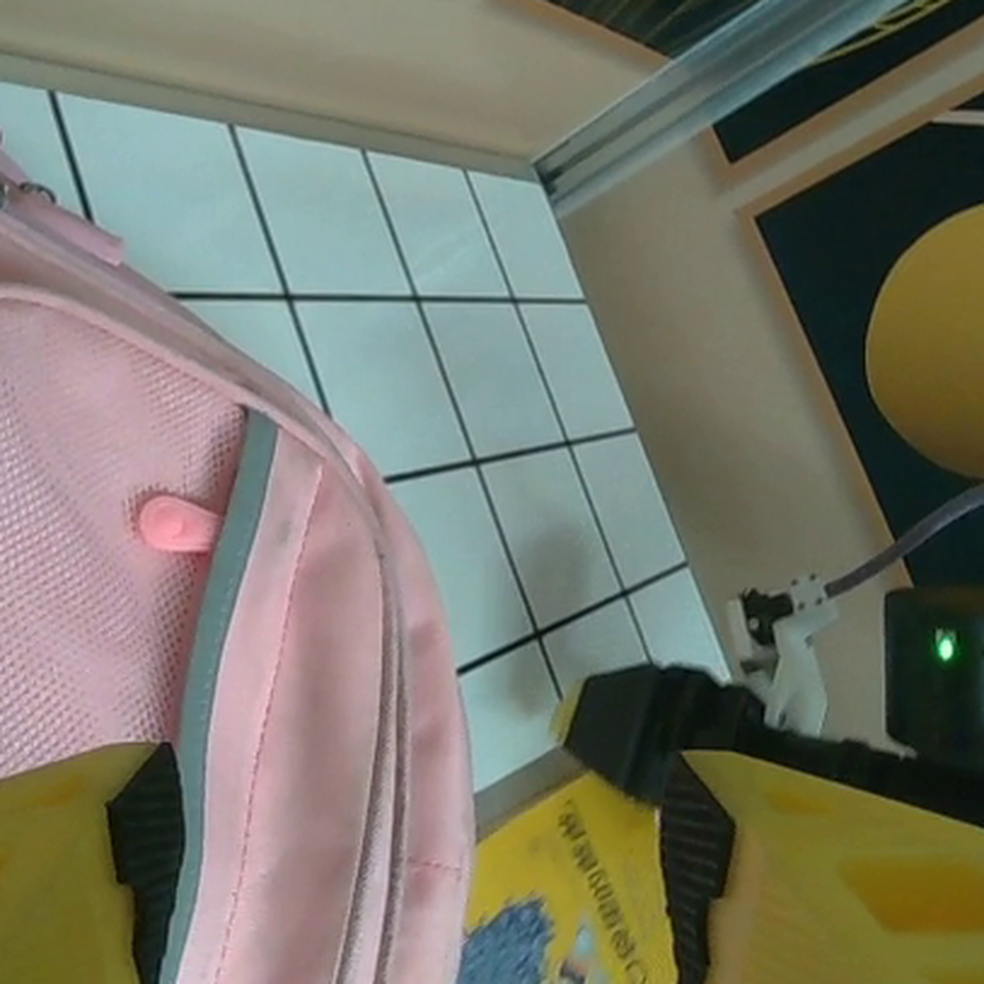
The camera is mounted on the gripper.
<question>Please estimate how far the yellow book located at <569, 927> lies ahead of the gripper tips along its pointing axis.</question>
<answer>226 mm.</answer>
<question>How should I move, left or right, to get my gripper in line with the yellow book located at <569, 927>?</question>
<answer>Right.</answer>
